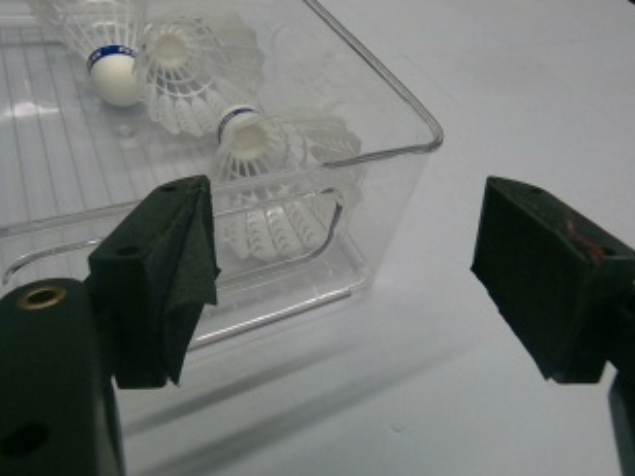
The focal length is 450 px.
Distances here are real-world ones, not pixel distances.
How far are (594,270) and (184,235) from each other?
7.4 cm

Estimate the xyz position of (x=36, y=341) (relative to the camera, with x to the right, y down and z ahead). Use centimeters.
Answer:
(-3.9, 1.4, 6.3)

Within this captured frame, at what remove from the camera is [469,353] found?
0.176 metres

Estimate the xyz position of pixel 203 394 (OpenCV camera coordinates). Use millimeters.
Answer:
(-37, 51, 147)

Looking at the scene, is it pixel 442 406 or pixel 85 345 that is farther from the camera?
pixel 442 406

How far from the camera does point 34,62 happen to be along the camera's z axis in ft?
0.833

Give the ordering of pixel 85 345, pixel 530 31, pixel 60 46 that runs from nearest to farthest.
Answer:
pixel 85 345 → pixel 60 46 → pixel 530 31

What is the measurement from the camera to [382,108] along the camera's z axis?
0.163m

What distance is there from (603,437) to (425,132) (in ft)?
0.425

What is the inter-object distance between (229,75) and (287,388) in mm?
167

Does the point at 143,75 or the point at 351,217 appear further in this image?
the point at 143,75

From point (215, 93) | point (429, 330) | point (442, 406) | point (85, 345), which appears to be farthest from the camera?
point (215, 93)

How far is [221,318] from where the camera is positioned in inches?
6.45

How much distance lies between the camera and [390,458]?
143mm

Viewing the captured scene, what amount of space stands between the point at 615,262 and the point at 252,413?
0.114 m

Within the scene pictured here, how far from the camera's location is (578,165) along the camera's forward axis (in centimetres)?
28.4

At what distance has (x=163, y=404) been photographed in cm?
14.2

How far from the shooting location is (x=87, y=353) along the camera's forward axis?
6.1 centimetres

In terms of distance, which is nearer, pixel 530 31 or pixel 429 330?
pixel 429 330

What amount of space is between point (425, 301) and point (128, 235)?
13.8 cm

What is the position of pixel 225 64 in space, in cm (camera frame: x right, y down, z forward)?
(-4.9, -9.2, 23.8)

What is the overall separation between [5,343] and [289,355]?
0.108 m

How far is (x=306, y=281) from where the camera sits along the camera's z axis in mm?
183
